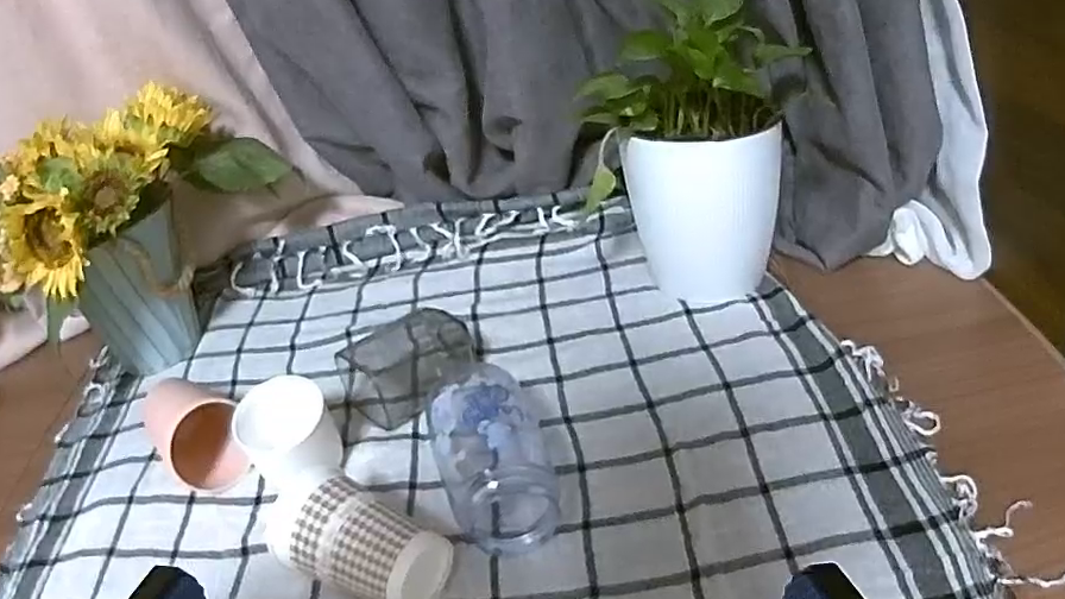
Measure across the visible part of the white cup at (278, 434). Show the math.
Actual size ≈ 6.4 cm
Edges: (243, 450), (330, 413)
Size in pixels = sqrt((330 - 243)^2 + (450 - 413)^2) = 95 px
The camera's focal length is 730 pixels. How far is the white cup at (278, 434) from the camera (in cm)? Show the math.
Depth = focal length * actual size / size in pixels = 730 * 6.4 / 95 = 49.2 cm
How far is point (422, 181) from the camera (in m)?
0.746
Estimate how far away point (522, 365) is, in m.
0.585
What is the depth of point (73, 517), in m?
0.524
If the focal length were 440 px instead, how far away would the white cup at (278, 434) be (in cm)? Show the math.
Depth = focal length * actual size / size in pixels = 440 * 6.4 / 95 = 29.6 cm
